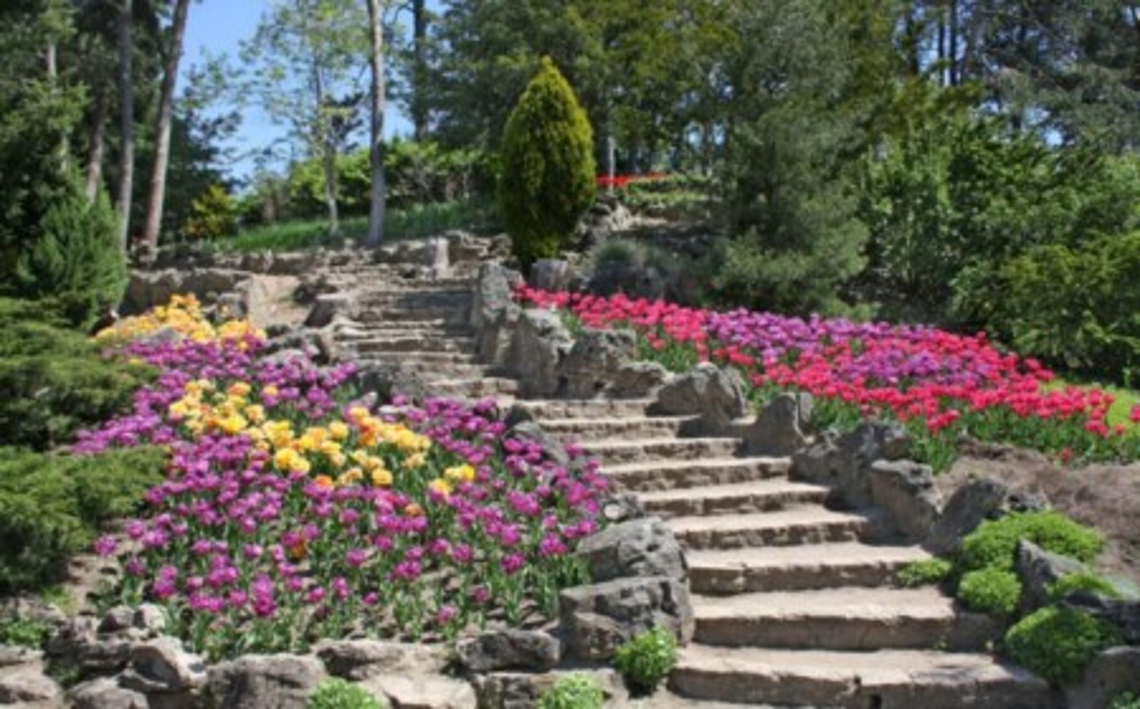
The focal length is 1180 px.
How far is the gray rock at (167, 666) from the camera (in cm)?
632.4
